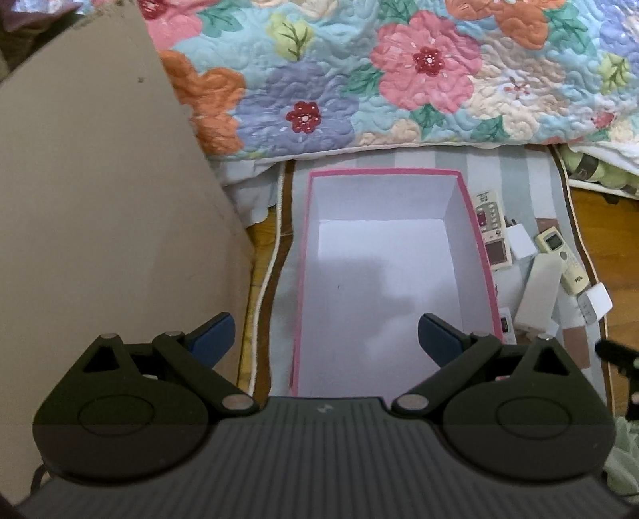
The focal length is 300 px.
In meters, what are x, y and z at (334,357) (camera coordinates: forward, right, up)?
(0.362, 0.020, -0.135)

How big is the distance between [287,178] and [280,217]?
0.207 feet

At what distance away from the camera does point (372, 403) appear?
61 mm

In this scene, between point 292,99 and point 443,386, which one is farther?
point 292,99

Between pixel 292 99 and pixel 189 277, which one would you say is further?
pixel 292 99

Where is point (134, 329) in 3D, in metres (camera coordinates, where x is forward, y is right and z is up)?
(0.181, -0.132, -0.057)

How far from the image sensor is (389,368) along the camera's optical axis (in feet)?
1.144

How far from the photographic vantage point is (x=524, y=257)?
382 millimetres

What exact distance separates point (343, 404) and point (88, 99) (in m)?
0.204

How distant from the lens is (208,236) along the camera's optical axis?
30.7cm

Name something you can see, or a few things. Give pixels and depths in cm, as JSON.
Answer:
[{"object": "tall beige panel", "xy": [100, 208], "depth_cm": 15.1}]

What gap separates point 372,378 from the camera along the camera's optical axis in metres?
0.344

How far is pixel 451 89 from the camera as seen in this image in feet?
1.169

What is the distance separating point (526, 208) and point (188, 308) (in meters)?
0.541

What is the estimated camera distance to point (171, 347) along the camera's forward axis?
0.277 ft

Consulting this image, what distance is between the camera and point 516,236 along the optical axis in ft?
1.301

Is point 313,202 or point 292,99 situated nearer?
point 292,99

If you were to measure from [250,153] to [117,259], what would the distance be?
0.241 metres
